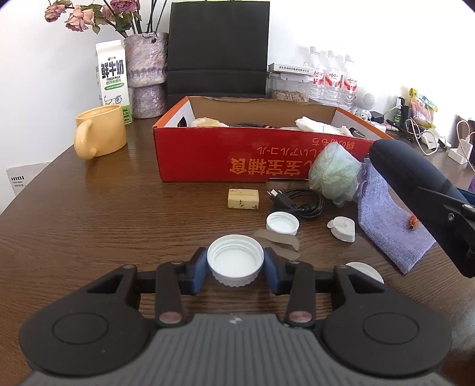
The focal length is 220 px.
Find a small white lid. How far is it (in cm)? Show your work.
Pixel: (284, 223)
Edges: (266, 219), (298, 226)
Span in the image = sqrt((298 - 266)^2 + (226 - 219)^2) = 33 px
Real span: about 3.0 cm
Distance = focal length * real span / span in the image = 220 * 3.0 / 33 = 20.0 cm
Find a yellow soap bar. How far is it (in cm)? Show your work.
Pixel: (240, 199)
Edges: (228, 198), (258, 199)
Span in the image = sqrt((258 - 228)^2 + (199 - 198)^2) = 30 px
Real span: about 3.0 cm
Distance = focal length * real span / span in the image = 220 * 3.0 / 30 = 22.0 cm
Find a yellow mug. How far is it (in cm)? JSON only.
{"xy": [99, 134], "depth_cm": 31.3}
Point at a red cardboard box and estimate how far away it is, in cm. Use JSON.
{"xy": [233, 154], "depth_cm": 24.3}
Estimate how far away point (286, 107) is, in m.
0.423
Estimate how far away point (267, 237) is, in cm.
18.2
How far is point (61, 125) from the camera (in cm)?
59.8
